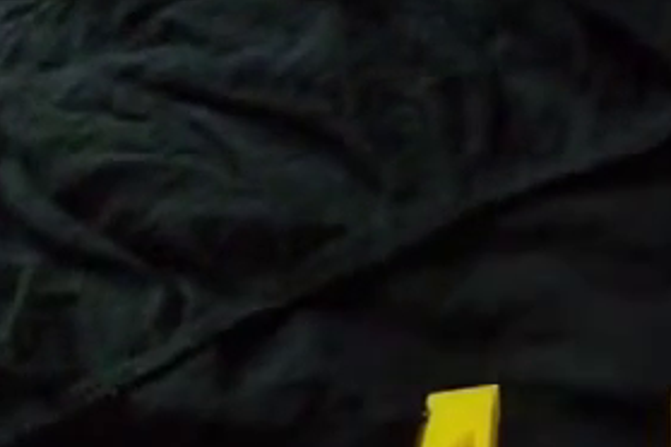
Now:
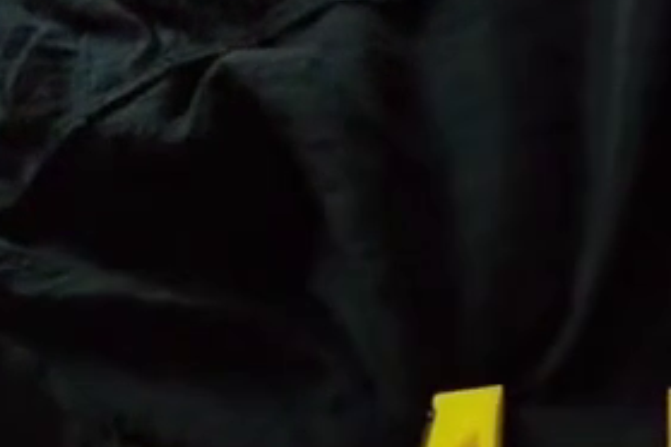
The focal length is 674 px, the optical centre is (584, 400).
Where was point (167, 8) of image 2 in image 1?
[180, 257]
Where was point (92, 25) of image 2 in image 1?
[85, 261]
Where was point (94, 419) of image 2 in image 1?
out of view
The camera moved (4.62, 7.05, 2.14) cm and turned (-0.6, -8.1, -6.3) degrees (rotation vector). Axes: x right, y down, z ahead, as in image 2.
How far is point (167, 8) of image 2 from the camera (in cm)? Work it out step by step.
Match in image 1: (180, 257)
Lens distortion: too large to triangulate
Depth by eye ≈ 17.3 cm
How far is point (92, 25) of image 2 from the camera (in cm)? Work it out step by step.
Match in image 1: (85, 261)
Lens distortion: too large to triangulate
Depth by eye ≈ 17.6 cm
